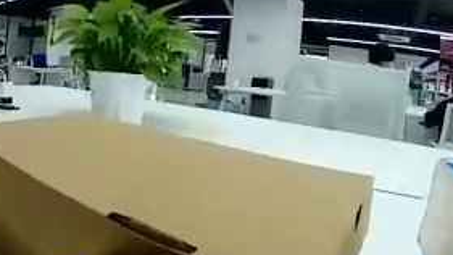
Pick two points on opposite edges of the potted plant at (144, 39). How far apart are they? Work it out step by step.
Real span ≈ 26.3 cm
Opposite edges: (87, 72), (178, 21)
Apparent span = √((178 − 87)² + (72 − 21)²) = 104 px
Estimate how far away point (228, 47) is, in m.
5.841
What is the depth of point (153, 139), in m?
0.240
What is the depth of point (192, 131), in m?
0.809
